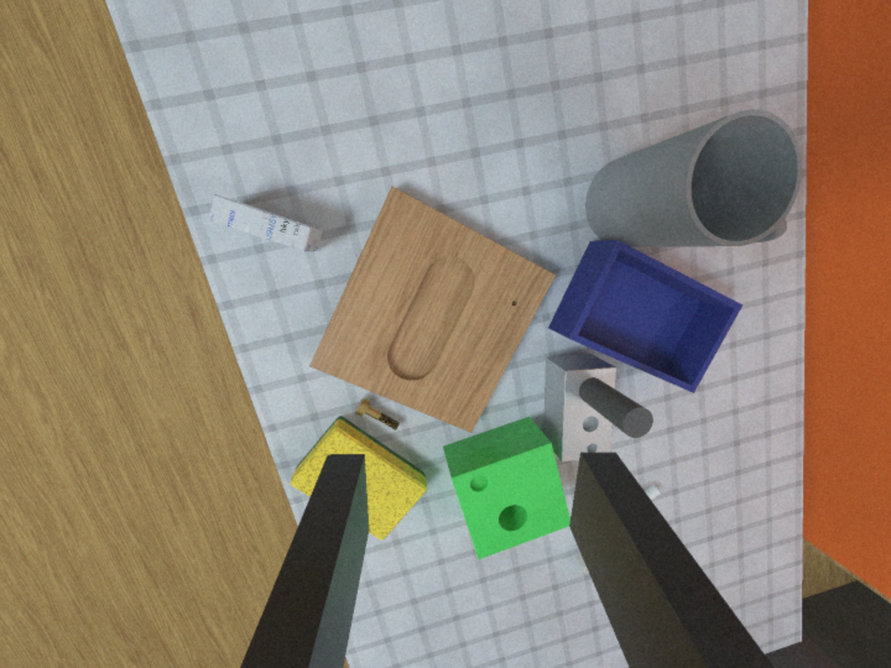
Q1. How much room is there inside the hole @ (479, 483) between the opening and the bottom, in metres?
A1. ~0.005 meters

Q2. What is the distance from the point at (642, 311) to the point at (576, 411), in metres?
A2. ~0.113 meters

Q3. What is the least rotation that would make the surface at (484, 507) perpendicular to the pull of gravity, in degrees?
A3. ~0 degrees

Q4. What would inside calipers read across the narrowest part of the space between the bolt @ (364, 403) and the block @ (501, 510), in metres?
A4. ~0.048 meters

